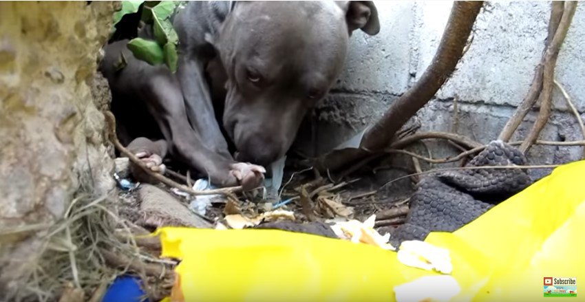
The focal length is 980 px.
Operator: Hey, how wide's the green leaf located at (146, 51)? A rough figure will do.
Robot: 3 cm
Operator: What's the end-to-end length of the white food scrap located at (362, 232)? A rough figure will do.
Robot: 6 cm
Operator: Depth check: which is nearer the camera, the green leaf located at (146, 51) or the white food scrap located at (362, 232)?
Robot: the white food scrap
